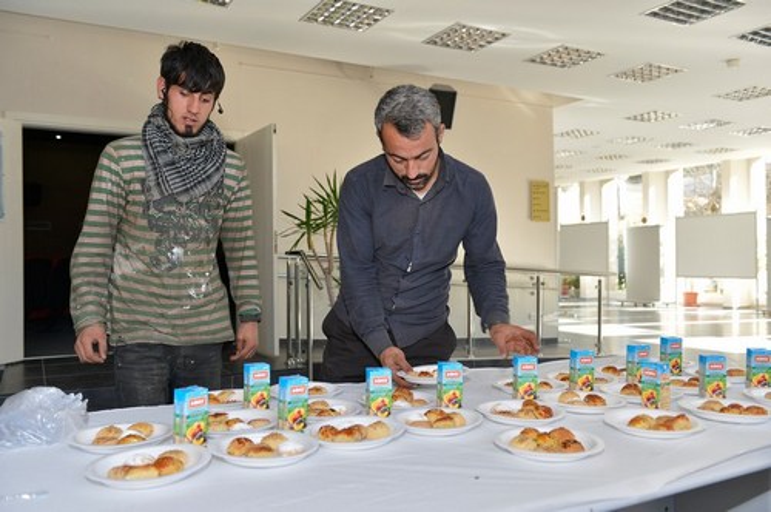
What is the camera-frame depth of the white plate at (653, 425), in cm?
147.0
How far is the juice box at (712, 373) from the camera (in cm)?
176.1
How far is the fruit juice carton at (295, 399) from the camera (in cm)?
144.2
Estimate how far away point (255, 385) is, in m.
1.628
